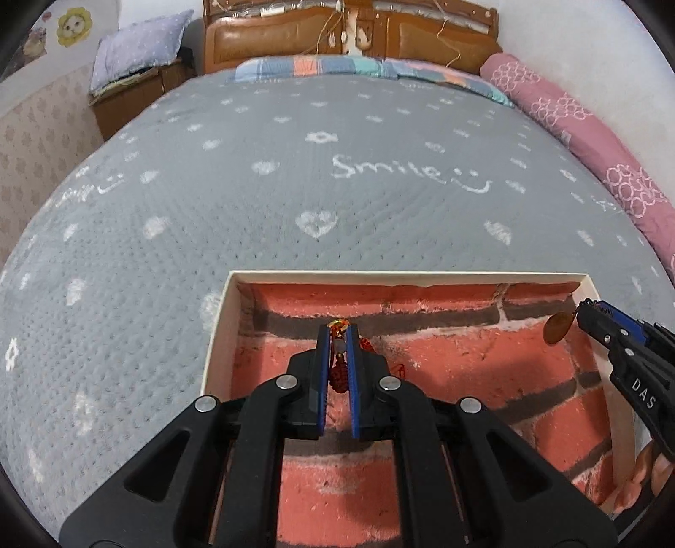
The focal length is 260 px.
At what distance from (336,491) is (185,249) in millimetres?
237

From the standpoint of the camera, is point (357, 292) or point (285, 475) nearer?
point (285, 475)

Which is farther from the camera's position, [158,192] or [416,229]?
[158,192]

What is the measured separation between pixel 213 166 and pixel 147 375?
0.297 meters

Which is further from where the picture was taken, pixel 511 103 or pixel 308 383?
pixel 511 103

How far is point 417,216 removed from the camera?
0.860 feet

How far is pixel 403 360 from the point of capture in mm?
163

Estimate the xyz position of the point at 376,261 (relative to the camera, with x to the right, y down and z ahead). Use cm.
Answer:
(3.2, -0.6, 21.8)

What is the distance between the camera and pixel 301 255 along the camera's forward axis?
223mm

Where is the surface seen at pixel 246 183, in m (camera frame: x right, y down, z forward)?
(-0.113, -0.106, 0.297)

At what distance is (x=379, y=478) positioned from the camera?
0.113 meters

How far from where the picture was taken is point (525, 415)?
0.131m

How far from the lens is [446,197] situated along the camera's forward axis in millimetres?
291

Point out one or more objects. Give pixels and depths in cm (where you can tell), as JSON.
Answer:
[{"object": "pink bolster", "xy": [591, 139]}, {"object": "brown oval pendant", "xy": [559, 329]}, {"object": "nightstand", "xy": [126, 97]}, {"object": "grey blanket", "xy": [295, 189], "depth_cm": 28.6}, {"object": "red knotted cord bracelet", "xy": [339, 374]}, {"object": "wooden headboard", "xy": [295, 38]}]

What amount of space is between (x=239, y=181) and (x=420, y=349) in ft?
0.909

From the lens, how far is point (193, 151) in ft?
1.201

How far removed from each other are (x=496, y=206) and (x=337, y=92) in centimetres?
56.6

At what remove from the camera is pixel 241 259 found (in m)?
0.218
